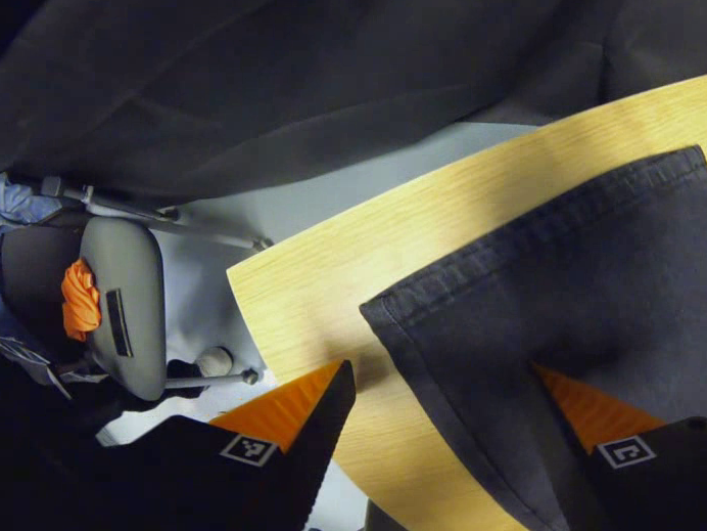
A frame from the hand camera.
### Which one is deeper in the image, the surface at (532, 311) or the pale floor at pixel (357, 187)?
the pale floor at pixel (357, 187)

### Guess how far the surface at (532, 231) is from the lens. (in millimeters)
137 millimeters

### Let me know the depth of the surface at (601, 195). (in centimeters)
12.3 centimeters

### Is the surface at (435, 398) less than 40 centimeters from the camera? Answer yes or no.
yes

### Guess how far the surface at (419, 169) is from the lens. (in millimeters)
1018 millimeters

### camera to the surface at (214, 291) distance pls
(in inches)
52.1 inches

